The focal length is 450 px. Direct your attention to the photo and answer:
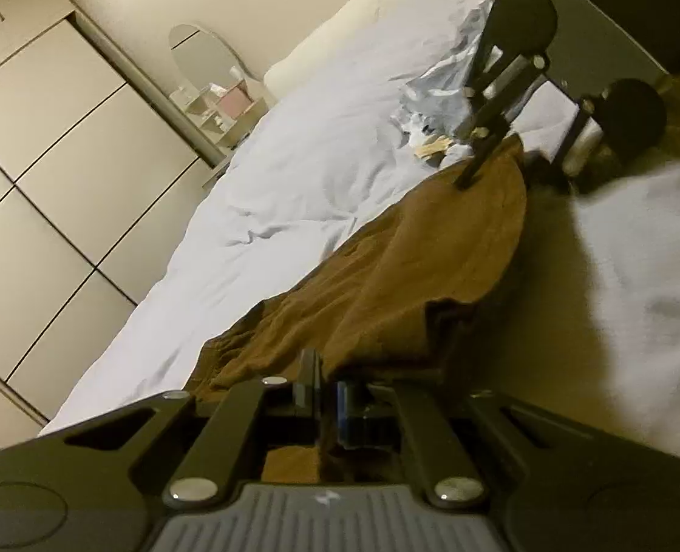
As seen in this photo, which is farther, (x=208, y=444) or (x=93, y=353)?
(x=93, y=353)

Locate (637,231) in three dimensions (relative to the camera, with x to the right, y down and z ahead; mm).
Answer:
(149, -21, 189)

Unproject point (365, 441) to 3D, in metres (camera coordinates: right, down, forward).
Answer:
(0.006, 0.039, 0.100)

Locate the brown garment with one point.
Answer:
[395,278]

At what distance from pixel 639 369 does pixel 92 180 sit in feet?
8.688

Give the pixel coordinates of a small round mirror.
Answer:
(206,51)

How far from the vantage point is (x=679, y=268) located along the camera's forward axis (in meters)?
0.160

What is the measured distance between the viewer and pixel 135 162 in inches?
94.81

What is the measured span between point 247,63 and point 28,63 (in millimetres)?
1460

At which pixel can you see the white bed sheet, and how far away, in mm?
(312, 156), 680 mm

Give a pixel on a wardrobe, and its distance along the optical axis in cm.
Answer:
(1, 192), 190.3 cm

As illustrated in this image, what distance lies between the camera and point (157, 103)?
2.520m

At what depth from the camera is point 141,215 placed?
2380mm

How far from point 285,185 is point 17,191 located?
2.092m

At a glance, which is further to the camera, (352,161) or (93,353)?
(93,353)

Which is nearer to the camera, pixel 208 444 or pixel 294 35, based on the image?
pixel 208 444

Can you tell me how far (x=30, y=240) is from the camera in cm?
197.6

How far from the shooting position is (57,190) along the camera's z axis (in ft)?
6.894

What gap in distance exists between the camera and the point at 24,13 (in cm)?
195.2

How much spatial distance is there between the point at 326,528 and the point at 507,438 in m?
0.038

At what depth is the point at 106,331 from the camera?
2.147m
